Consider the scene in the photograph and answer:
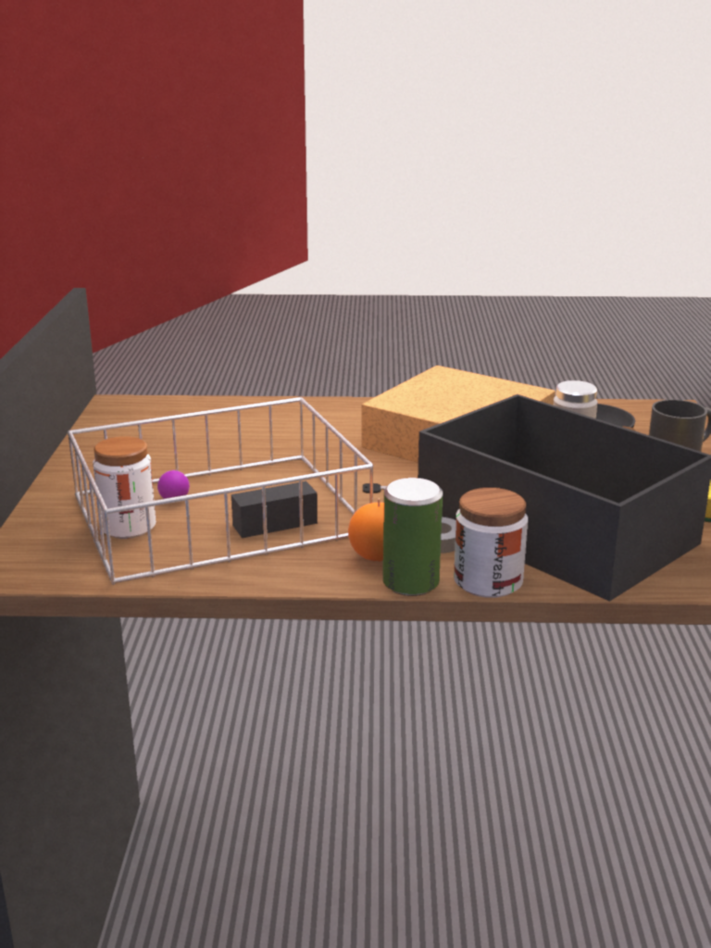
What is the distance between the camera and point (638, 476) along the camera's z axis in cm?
137.7

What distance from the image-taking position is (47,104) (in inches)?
172.84

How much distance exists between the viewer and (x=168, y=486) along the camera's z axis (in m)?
1.426

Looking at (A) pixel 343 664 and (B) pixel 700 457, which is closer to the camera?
(B) pixel 700 457

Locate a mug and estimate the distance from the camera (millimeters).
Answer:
(680, 422), 1518 millimeters

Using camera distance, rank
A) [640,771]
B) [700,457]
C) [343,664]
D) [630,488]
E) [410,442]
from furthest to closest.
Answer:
[343,664]
[640,771]
[410,442]
[630,488]
[700,457]

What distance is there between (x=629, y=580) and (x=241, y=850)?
1.188 m

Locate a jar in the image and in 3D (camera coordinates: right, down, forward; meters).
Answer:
(490, 542), at (0.149, 0.076, 1.190)

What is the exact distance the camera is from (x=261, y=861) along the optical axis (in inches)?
81.59

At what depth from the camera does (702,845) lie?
6.924 ft

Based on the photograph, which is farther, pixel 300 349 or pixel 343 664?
pixel 300 349

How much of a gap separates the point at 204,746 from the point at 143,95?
3510mm

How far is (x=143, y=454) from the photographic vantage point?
4.357 ft

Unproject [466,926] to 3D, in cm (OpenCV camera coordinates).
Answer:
(19.9, 81.3, 193.0)

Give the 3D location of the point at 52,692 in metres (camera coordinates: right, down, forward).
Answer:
(-0.455, 0.327, 1.609)

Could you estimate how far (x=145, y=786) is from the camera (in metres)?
2.266

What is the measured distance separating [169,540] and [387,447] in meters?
0.391

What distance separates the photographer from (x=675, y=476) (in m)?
1.240

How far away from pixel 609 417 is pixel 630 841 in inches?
37.42
